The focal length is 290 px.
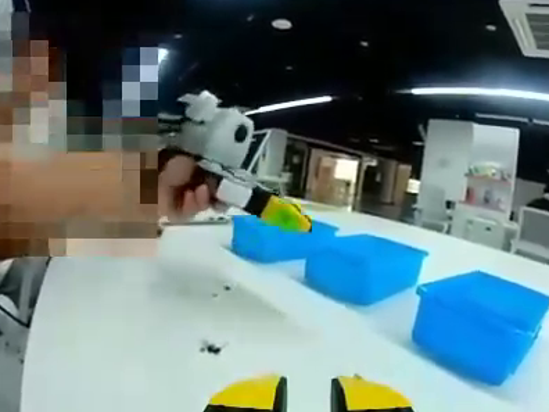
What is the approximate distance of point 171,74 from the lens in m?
4.352

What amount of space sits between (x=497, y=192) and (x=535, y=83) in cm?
155.4

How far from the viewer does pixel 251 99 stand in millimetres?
4771

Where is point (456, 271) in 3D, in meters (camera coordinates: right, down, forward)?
(0.363, 0.124, 0.493)

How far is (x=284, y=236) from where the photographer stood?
45.7 centimetres

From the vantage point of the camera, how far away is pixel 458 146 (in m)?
4.004

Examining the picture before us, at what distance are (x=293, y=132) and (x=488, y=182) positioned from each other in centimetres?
313.0

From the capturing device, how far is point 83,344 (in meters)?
0.178

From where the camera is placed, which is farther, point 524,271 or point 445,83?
point 445,83

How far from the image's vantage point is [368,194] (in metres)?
4.534

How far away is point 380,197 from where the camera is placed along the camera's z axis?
14.670ft

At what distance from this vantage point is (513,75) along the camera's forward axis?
2.237 m

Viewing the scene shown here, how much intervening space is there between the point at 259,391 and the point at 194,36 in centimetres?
406.7

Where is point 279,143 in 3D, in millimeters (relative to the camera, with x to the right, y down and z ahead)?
(69, -1054, 4863)

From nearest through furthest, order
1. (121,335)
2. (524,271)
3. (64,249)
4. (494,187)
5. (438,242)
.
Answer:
(121,335)
(64,249)
(524,271)
(438,242)
(494,187)

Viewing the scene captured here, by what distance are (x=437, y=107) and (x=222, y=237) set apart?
4.819 meters

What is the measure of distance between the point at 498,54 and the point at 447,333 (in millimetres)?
3266

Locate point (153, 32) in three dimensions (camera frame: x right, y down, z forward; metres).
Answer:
(-1.624, -2.280, 3.094)

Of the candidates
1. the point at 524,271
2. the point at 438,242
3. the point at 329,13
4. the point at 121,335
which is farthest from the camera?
the point at 329,13

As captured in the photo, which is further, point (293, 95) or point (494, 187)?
point (293, 95)

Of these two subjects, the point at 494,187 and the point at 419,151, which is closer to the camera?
the point at 494,187

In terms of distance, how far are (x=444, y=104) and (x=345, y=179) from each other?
211.2 centimetres

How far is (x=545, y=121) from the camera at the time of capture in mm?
2992
